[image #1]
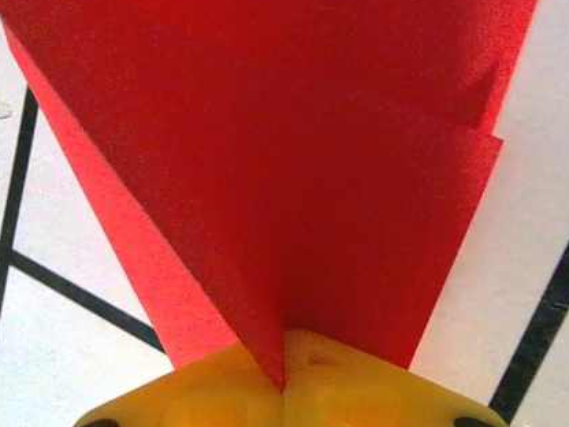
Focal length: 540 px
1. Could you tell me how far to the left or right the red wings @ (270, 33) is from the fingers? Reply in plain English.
Roughly 0.2 cm to the left for the red wings @ (270, 33).
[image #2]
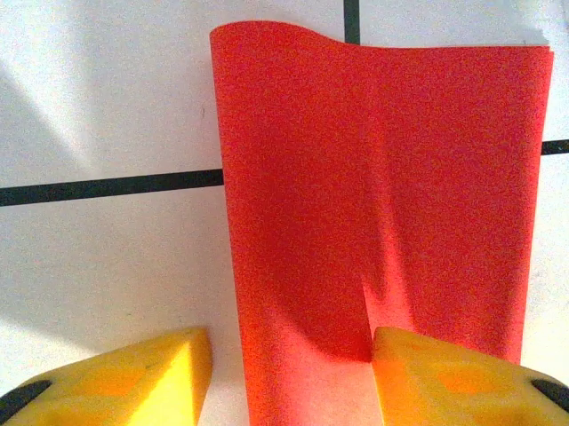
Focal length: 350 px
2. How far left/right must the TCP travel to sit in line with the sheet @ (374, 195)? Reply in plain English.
Roughly 2.2 cm to the right for the sheet @ (374, 195).
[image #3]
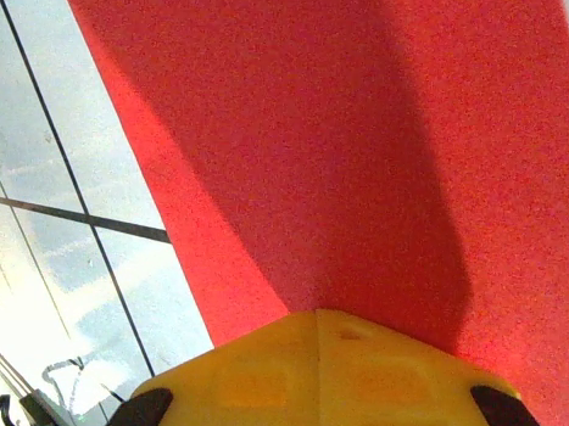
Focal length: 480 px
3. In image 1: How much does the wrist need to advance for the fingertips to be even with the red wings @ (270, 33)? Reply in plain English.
1.6 cm or so.
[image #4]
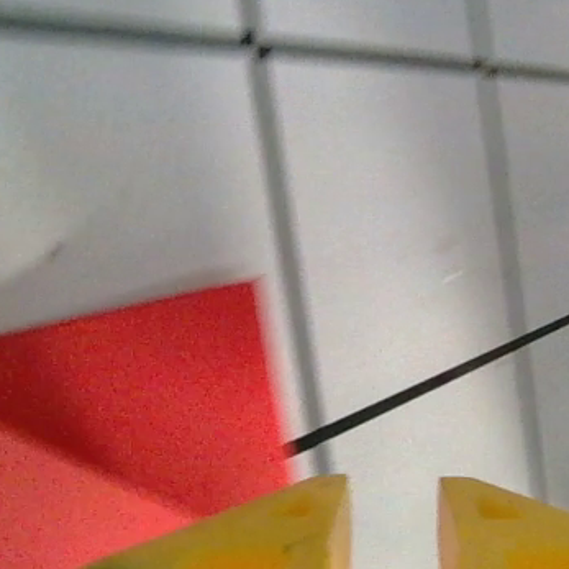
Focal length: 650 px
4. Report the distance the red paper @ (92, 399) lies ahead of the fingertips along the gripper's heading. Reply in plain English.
Around 3.3 cm to go.
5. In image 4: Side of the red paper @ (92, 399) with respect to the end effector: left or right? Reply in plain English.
Left, I think.
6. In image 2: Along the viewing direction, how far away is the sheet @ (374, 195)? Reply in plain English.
9.1 cm, roughly.
